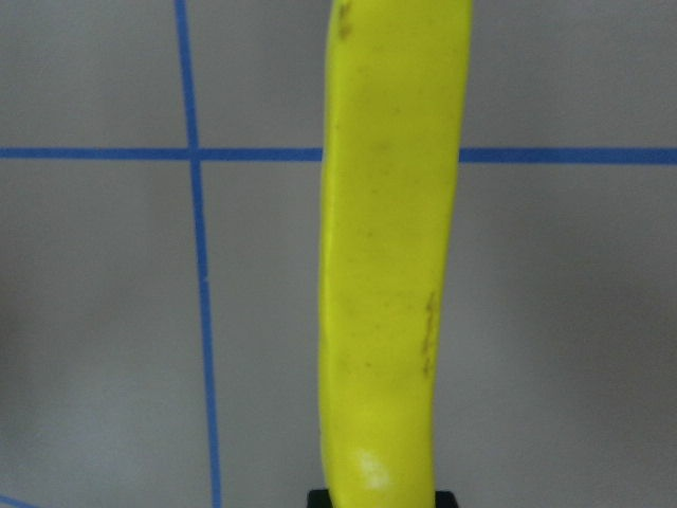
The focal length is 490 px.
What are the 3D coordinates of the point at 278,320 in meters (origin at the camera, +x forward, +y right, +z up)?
(0.391, -0.048, -0.054)

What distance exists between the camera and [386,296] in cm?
11.4

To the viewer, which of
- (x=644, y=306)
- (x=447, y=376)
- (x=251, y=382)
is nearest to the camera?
(x=644, y=306)

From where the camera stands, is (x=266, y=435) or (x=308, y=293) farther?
(x=266, y=435)

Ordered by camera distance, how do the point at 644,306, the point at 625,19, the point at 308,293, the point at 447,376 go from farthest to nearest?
the point at 308,293 > the point at 447,376 > the point at 644,306 > the point at 625,19

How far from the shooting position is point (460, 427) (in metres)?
0.357

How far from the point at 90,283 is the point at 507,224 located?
368 mm

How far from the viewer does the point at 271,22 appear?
1.136 ft

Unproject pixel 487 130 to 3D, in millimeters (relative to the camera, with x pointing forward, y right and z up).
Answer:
(313, 95, 78)

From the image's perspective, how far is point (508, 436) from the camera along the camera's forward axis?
34.7cm

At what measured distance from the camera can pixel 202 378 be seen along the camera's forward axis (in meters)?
0.428

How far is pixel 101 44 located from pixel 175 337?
25.1 centimetres

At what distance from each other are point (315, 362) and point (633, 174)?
255 mm

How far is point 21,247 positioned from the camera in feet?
1.548

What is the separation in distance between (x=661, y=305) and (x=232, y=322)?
12.11 inches

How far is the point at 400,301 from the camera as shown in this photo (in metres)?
0.114

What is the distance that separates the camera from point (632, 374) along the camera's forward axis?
0.312 m

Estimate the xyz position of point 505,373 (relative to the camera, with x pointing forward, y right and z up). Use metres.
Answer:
(0.339, 0.115, -0.084)

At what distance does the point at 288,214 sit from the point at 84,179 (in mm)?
199

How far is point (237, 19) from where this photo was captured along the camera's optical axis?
0.354m

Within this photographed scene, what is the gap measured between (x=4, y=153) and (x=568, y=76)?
0.480 metres

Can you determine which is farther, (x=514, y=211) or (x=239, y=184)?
(x=239, y=184)
